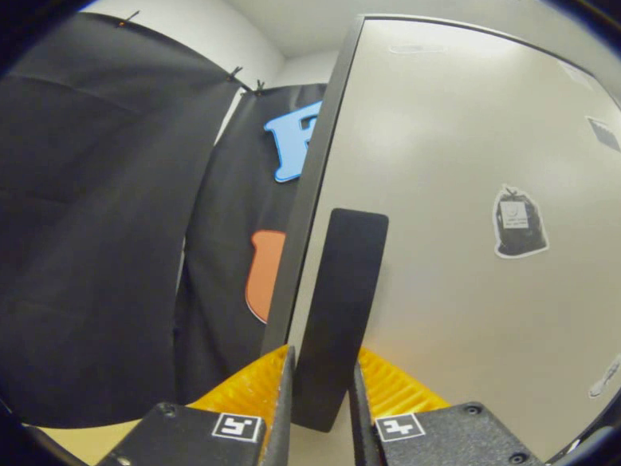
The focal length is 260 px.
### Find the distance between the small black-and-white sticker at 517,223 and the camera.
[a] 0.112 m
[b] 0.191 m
a

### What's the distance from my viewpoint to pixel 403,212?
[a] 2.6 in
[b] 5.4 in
b

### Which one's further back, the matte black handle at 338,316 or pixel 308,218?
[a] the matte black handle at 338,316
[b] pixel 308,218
b

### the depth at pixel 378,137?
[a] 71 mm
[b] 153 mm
b

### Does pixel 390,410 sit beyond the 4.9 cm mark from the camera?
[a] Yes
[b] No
a

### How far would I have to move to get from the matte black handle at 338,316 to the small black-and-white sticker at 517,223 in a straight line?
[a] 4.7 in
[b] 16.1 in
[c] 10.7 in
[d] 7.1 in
a

